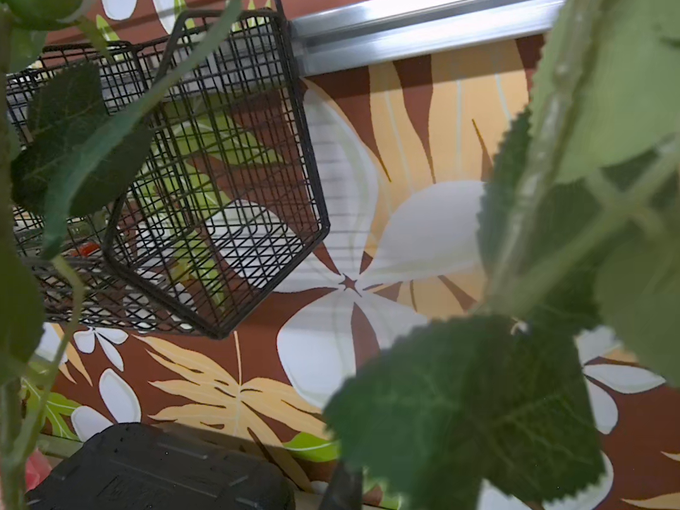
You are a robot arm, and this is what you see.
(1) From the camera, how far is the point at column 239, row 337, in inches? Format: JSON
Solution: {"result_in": 16.8}
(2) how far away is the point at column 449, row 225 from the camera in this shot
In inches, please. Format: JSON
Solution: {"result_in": 11.2}
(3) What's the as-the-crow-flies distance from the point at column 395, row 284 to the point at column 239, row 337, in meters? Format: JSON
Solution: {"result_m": 0.177}
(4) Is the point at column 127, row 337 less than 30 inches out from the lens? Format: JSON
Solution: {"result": true}
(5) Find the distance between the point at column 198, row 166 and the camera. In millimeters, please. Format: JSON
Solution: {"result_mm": 342}
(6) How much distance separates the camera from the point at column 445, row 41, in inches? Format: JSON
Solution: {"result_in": 8.5}
